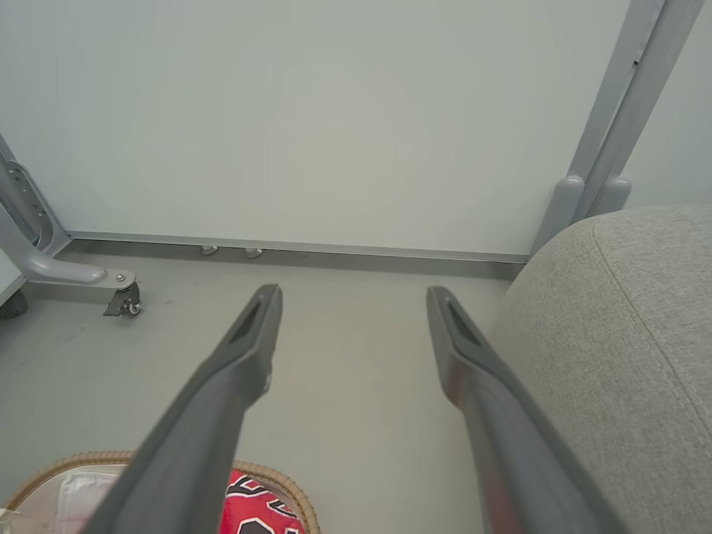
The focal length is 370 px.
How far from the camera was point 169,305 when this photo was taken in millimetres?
678

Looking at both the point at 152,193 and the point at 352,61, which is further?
the point at 152,193

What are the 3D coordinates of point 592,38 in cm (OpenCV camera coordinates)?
(28.8, -27.8, 43.9)

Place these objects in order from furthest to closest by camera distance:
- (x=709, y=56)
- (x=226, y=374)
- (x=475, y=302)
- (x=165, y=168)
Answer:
(x=475, y=302)
(x=165, y=168)
(x=709, y=56)
(x=226, y=374)

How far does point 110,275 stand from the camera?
634 millimetres

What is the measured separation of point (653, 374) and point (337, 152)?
0.472 metres

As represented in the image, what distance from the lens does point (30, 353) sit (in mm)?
597

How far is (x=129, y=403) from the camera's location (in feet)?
1.747

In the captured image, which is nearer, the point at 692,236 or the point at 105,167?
the point at 692,236

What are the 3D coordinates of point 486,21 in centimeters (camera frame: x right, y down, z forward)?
(15.8, -29.7, 43.7)

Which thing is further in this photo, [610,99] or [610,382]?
[610,99]

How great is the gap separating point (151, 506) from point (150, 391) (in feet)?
1.949

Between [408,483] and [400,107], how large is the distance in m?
0.500

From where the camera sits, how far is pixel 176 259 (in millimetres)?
778

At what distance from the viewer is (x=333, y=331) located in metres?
0.633

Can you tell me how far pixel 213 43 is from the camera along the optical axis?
18.60 inches

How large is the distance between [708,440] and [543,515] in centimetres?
19.9

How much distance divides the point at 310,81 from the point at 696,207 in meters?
0.448

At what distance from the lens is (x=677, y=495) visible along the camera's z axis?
0.176m

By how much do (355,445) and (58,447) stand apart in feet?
1.383

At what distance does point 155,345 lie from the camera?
0.610 m

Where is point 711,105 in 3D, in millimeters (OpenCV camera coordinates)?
(466, -212, 471)

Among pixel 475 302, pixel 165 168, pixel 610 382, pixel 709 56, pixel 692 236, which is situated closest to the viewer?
pixel 610 382
